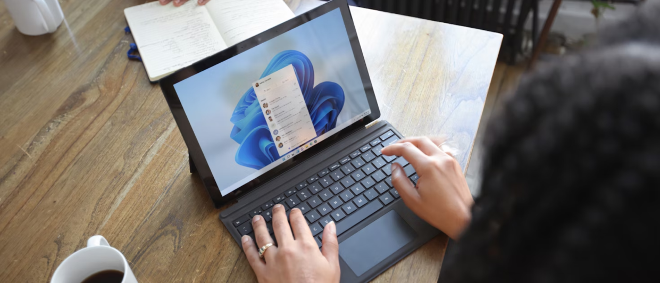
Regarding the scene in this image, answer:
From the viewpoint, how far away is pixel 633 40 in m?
0.26

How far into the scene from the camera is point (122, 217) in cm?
76

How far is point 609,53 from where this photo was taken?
25 cm

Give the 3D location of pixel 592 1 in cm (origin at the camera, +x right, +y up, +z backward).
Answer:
(113, 60, -197)

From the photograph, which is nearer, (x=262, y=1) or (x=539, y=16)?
(x=262, y=1)

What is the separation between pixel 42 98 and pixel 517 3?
6.20 feet

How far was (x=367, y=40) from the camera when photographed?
106 cm

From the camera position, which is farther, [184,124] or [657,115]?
[184,124]

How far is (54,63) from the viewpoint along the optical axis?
3.39ft

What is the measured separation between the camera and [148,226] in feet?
2.45

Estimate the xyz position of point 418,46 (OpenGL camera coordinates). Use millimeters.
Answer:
(202, 217, -1044)

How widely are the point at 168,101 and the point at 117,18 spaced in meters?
0.59

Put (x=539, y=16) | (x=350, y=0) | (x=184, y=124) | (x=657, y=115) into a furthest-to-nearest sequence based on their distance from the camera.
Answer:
(x=539, y=16) > (x=350, y=0) > (x=184, y=124) > (x=657, y=115)

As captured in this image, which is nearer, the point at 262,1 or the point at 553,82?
the point at 553,82

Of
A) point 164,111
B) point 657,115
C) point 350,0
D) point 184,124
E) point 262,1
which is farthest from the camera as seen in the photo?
point 350,0

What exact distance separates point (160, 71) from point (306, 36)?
0.38m

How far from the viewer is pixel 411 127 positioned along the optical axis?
0.88 m

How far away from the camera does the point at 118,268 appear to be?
1.87ft

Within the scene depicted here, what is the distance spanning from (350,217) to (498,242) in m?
0.48

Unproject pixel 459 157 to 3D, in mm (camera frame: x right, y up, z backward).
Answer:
(233, -29, -823)

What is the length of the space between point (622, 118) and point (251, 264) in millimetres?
565

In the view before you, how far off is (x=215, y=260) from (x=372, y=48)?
590 mm

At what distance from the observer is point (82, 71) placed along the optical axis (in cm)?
101
